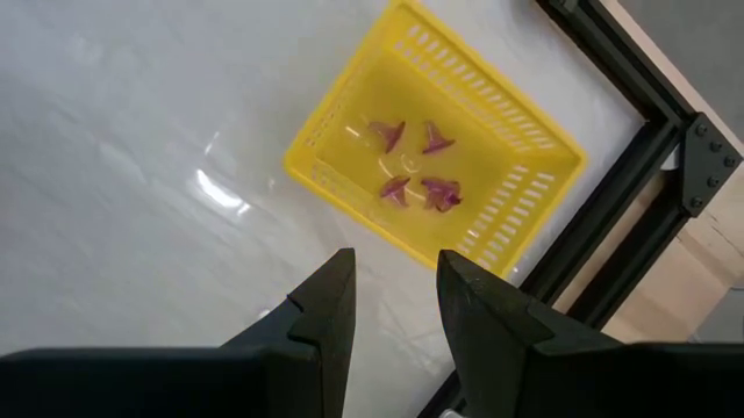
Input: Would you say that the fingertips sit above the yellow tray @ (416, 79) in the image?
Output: no
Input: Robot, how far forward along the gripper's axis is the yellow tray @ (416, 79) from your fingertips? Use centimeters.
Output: 17.3cm
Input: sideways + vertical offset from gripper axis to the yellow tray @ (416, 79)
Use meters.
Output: right 0.021m; up 0.048m
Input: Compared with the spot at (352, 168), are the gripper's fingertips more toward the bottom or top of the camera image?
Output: bottom
